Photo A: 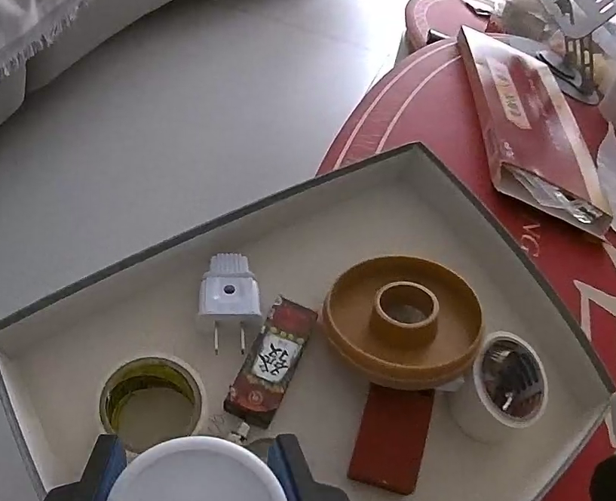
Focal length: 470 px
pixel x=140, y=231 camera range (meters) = 0.79
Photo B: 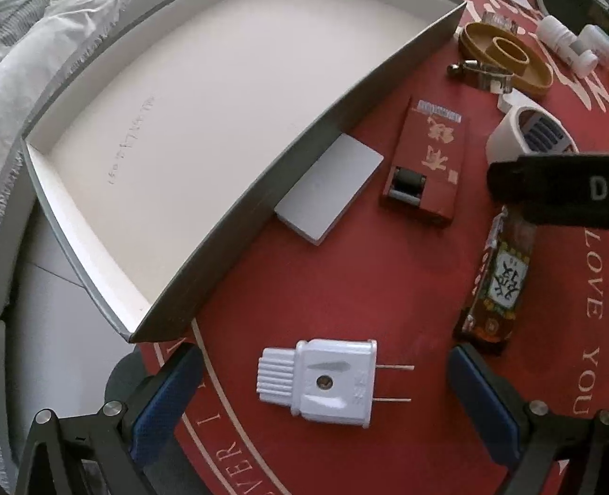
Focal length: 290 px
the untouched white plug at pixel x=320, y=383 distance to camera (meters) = 0.09
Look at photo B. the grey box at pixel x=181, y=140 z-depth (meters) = 0.14
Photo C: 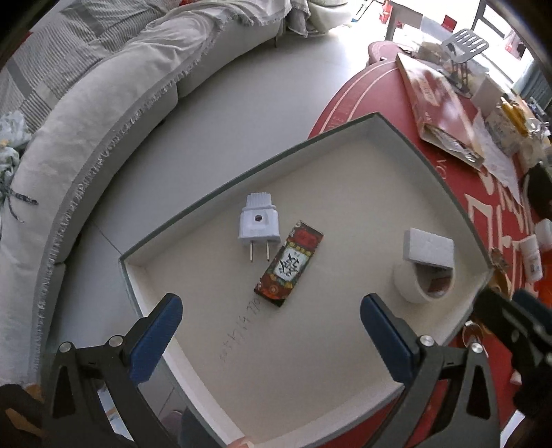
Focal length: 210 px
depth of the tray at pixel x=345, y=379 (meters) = 0.14
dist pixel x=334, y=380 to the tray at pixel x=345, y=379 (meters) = 0.01
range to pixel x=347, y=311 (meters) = 0.15
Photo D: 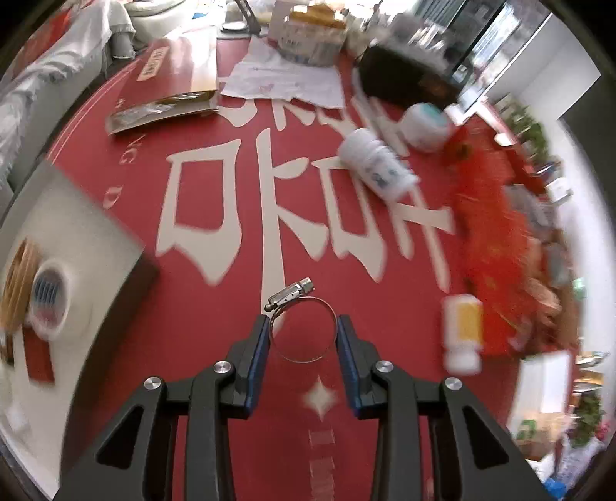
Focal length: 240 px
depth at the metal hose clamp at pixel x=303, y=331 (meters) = 0.16
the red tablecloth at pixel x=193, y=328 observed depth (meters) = 0.14
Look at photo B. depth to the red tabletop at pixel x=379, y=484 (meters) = 0.09
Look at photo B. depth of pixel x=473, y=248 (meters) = 0.12
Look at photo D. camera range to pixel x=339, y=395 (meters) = 0.15
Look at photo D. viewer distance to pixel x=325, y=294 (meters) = 0.17
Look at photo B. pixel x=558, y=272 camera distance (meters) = 0.11
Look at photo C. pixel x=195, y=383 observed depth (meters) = 0.13
